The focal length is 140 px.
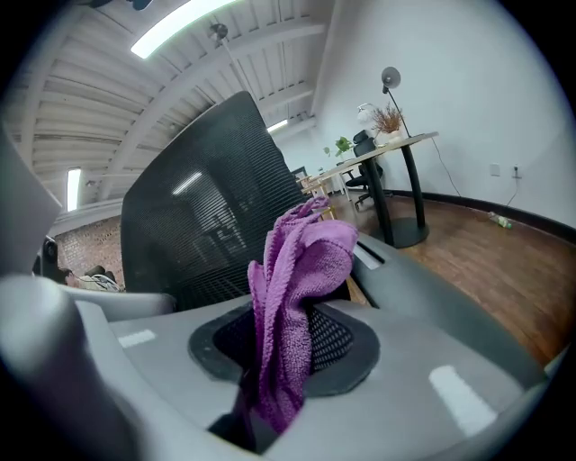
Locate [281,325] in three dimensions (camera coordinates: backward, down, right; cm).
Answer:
(-6.7, 5.6, -0.2)

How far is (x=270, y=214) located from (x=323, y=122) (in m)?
4.105

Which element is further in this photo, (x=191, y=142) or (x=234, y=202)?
(x=191, y=142)

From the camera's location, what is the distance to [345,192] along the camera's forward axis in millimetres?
3649

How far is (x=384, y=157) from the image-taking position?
1.699 meters

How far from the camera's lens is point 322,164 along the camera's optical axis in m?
4.148

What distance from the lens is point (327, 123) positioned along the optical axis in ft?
9.395

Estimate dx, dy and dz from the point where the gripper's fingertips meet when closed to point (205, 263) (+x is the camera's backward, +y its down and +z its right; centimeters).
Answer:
(-7.9, 0.2, -11.2)

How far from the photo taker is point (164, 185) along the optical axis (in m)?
0.215

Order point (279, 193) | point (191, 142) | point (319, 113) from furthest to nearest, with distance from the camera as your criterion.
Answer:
1. point (319, 113)
2. point (191, 142)
3. point (279, 193)

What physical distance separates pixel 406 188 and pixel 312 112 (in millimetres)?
3358

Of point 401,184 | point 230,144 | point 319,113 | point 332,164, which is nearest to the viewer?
point 230,144

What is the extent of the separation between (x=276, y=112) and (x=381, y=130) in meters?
3.615

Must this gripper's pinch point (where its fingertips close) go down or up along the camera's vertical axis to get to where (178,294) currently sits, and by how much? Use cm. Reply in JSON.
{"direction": "down", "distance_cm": 7.1}

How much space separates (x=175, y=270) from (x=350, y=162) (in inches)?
35.34

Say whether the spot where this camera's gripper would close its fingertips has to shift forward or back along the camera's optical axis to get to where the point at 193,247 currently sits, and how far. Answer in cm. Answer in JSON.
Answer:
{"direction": "forward", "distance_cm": 8.3}

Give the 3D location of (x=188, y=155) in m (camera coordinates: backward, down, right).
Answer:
(-0.208, -0.136, -0.181)

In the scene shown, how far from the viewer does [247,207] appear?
0.549 feet

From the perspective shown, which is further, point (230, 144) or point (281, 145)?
point (281, 145)

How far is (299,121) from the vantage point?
145.86 inches

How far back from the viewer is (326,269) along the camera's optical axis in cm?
8.0

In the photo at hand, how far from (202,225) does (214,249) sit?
0.042 meters

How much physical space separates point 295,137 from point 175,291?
5.069 m

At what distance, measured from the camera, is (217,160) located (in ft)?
0.617

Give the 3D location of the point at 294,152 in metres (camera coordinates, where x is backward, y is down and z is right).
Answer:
(-4.313, -2.557, 0.350)

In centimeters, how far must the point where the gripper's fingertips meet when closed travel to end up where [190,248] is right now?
16.7

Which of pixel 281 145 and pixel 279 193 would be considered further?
pixel 281 145
